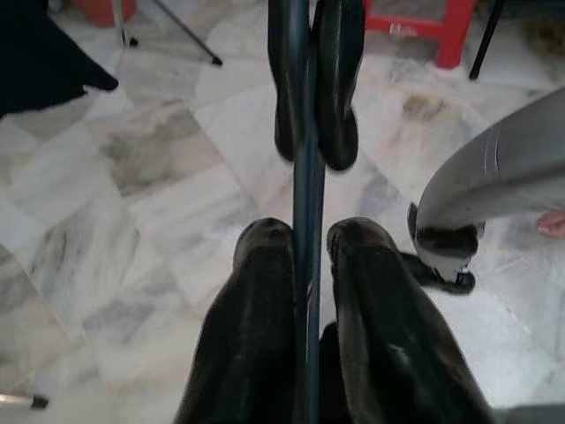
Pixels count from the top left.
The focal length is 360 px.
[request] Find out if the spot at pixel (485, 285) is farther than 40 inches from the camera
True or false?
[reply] False
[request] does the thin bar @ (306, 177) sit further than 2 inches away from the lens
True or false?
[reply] True
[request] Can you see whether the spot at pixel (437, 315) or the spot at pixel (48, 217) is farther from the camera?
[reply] spot at pixel (48, 217)
